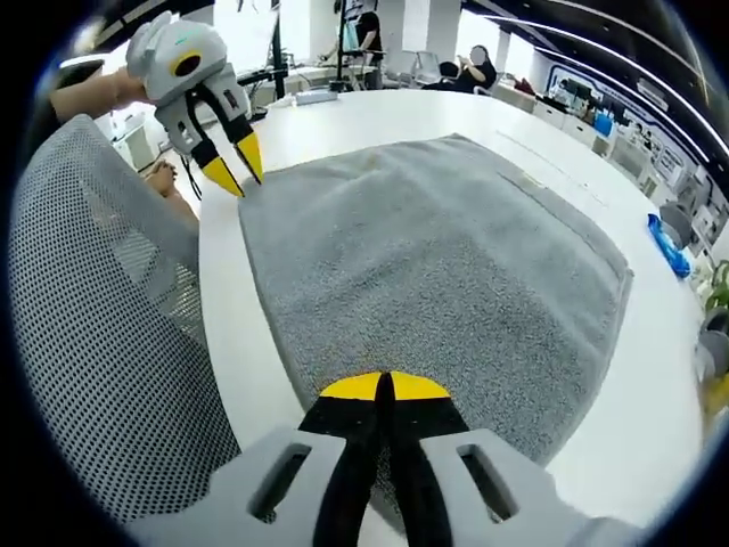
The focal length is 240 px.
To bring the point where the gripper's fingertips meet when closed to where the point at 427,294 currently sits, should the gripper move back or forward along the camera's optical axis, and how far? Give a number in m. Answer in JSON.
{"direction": "forward", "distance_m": 0.026}

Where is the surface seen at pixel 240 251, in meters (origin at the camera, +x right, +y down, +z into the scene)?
(-0.113, -0.011, 0.175)

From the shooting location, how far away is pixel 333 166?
10.25 inches

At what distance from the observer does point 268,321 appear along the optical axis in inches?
5.45

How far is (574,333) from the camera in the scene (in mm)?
132

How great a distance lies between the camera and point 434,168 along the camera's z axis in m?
0.267

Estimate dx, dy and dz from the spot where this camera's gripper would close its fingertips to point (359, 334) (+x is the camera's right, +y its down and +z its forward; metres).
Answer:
(-0.022, -0.015, 0.008)

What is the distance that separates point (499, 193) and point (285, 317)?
0.818 ft

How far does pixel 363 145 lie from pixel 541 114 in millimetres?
2730

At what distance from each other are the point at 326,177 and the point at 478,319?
0.205 metres

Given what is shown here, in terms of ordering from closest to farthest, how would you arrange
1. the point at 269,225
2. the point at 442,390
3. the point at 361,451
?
the point at 361,451, the point at 442,390, the point at 269,225

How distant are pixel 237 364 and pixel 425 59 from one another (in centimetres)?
362.6

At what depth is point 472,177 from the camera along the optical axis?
0.853ft

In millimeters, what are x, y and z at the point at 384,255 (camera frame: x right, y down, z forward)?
(4, -6, 173)

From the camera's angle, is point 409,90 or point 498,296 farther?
point 409,90

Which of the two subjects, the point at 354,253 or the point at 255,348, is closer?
the point at 255,348

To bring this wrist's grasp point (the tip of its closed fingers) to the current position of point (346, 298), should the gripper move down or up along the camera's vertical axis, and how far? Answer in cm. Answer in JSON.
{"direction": "up", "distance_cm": 3.4}

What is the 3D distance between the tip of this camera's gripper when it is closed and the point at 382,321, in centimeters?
2.7

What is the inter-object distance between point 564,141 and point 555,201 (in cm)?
56.5

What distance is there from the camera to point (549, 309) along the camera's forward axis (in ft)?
0.477

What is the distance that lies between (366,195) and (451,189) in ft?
0.297

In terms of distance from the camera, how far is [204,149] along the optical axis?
0.156 metres

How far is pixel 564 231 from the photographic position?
0.209 meters

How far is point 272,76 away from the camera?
2.011 ft

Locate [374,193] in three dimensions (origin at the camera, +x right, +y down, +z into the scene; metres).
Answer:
(-0.004, -0.069, 0.225)

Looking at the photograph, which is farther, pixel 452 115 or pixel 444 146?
pixel 452 115

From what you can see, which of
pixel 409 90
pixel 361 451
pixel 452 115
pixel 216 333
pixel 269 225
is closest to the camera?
pixel 361 451
